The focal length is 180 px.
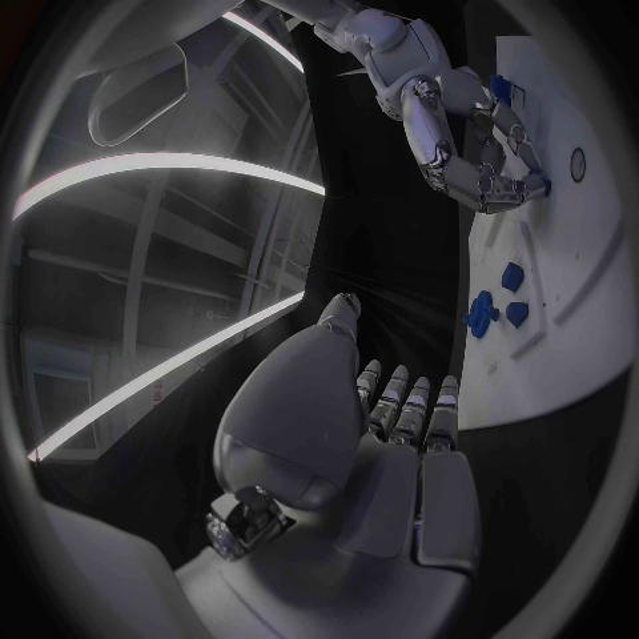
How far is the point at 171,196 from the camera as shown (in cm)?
141.9
